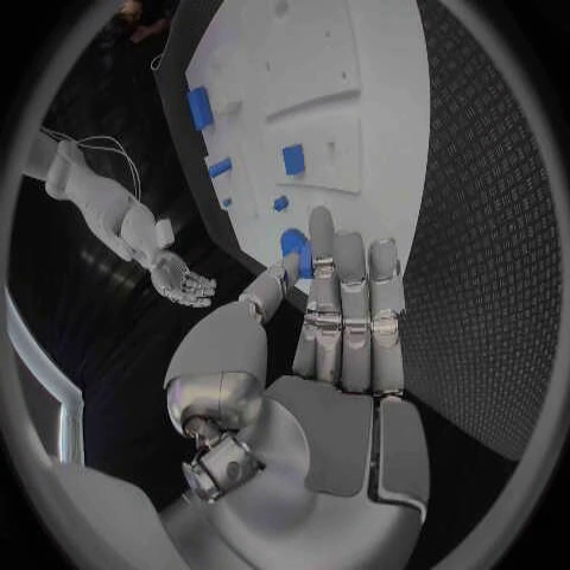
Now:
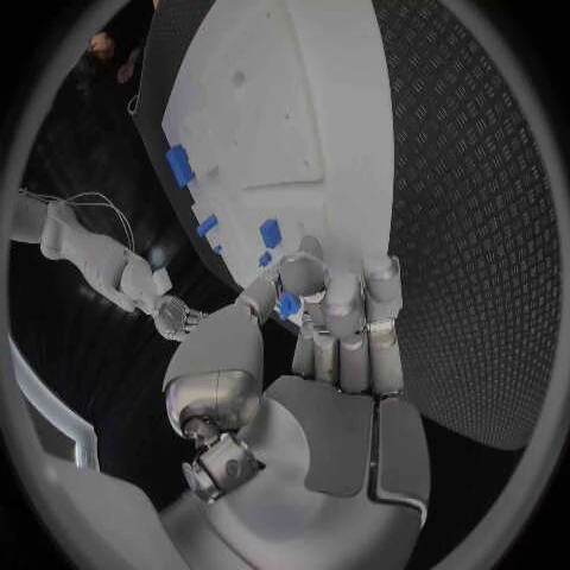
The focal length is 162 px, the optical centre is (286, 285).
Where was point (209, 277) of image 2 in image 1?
[212, 252]
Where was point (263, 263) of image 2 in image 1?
[277, 207]
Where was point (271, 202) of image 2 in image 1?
[298, 125]
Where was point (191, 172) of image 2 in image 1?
[210, 113]
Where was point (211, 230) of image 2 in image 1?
[223, 176]
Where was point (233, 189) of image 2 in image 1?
[255, 122]
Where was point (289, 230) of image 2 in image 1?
[315, 155]
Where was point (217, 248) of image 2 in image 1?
[226, 203]
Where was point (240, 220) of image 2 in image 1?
[257, 159]
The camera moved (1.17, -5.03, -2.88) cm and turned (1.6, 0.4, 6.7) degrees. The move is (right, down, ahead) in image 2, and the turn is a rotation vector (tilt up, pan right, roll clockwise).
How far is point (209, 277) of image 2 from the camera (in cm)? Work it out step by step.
Match in image 1: (212, 252)
Lens distortion: too large to triangulate
Depth by eye ≈ 117.2 cm
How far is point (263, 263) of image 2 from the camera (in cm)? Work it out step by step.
Match in image 1: (277, 207)
Lens distortion: too large to triangulate
Depth by eye ≈ 22.4 cm
